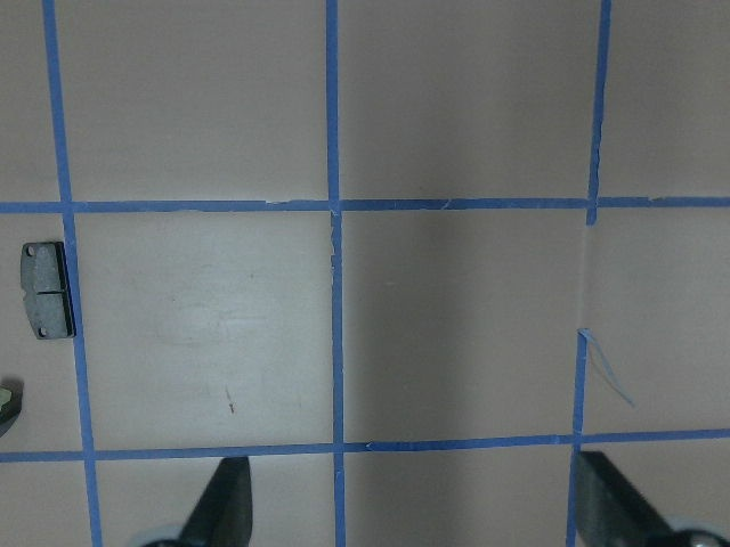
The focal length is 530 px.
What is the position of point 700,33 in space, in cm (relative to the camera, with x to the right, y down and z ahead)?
(30.2, -22.0, 47.7)

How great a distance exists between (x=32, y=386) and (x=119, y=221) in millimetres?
180

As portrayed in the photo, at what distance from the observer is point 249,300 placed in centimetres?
49.4

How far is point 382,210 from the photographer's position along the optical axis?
1.598 ft

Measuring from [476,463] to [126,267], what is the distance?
387 mm

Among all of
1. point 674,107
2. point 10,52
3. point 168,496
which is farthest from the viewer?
point 168,496

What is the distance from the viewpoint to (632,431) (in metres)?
0.54

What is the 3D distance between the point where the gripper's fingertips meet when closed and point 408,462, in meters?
0.39

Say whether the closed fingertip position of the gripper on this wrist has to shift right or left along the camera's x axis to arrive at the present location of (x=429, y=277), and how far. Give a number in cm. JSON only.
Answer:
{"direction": "right", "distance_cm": 4.6}

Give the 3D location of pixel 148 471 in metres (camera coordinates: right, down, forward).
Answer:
(-0.214, 0.191, 0.516)

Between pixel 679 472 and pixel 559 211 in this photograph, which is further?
pixel 679 472

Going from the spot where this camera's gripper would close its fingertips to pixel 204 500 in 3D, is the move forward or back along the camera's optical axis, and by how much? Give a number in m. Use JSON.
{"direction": "back", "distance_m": 0.040}

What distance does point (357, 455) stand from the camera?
0.53m

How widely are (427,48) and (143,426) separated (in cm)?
44.0

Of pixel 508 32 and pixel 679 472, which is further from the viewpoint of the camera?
pixel 679 472

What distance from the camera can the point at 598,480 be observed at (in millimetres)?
129

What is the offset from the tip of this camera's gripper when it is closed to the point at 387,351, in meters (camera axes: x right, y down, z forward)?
(0.006, 0.016, 0.349)

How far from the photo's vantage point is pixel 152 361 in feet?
1.63

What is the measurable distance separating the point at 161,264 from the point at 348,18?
27.5 centimetres

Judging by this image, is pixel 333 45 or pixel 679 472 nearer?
pixel 333 45

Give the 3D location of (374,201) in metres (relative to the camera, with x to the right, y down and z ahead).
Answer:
(0.006, -0.068, 0.485)

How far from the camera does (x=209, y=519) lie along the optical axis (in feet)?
0.37

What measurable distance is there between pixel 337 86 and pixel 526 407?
357 mm

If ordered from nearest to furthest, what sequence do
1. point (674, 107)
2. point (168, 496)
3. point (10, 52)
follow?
point (10, 52)
point (674, 107)
point (168, 496)

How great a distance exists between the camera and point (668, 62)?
0.48 meters

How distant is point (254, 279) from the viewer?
1.611 feet

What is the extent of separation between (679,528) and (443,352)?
12.89 inches
